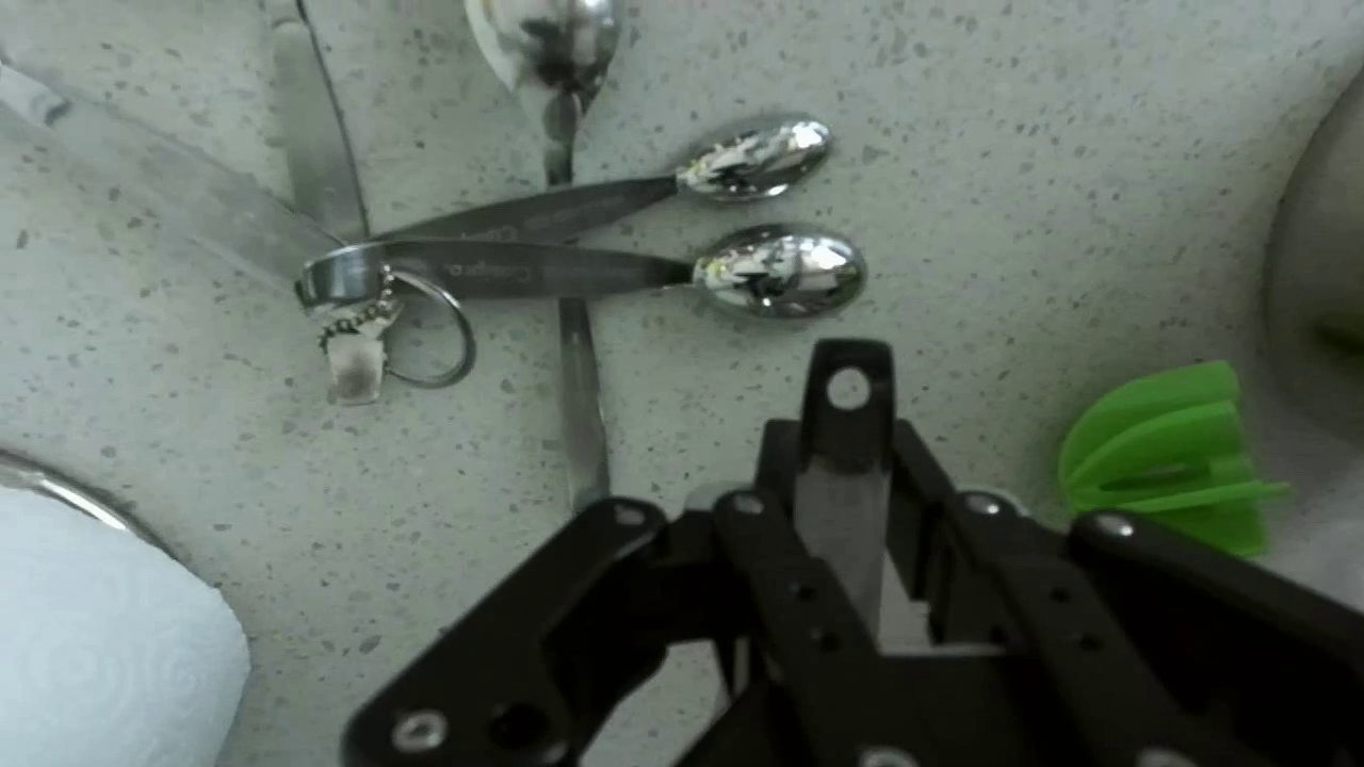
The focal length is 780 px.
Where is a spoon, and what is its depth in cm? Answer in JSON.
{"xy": [779, 273], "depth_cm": 20.1}
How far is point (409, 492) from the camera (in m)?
0.212
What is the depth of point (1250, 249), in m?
0.243
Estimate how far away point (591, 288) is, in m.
0.192
